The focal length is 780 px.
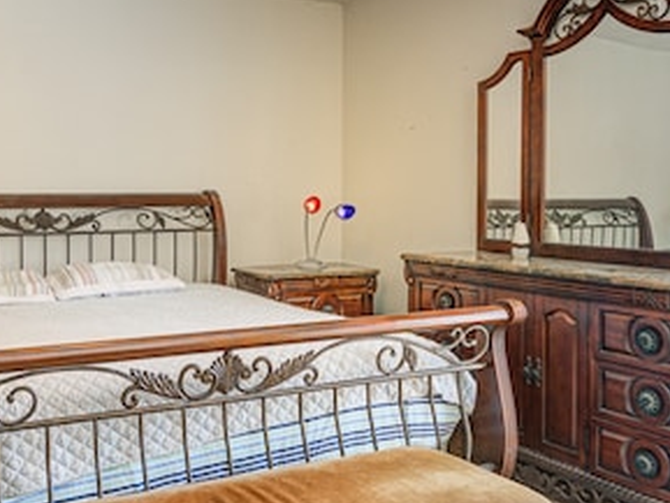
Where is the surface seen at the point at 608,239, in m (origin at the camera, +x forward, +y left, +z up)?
(3.72, -1.25, 0.06)

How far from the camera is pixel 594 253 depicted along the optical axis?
3758 mm

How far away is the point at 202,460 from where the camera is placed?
2502 millimetres

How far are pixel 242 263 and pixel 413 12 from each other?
1.99 meters

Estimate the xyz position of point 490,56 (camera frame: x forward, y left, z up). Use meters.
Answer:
(4.35, -0.85, 1.09)

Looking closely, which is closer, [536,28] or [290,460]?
[290,460]

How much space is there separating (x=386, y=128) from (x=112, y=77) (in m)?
1.81

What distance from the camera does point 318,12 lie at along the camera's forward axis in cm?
546

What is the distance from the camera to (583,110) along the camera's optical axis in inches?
151

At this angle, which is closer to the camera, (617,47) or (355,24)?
(617,47)

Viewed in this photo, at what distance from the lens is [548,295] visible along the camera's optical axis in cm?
346

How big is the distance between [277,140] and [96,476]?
11.2 ft

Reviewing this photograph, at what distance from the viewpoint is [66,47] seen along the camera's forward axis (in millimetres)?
4500

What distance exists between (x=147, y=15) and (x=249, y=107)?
916 mm

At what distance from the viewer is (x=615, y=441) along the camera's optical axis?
10.6 ft

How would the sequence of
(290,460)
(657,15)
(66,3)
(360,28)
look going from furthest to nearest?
1. (360,28)
2. (66,3)
3. (657,15)
4. (290,460)

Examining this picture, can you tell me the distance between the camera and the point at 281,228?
5.43 meters

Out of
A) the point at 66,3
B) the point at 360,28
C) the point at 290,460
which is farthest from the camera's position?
the point at 360,28

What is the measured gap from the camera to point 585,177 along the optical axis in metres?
3.84

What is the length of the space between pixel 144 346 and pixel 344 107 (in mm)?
3832

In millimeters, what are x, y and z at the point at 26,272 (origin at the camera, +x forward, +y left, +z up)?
(4076, 1670, -110)

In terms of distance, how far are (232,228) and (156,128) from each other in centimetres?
85

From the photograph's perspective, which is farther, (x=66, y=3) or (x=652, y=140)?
(x=66, y=3)
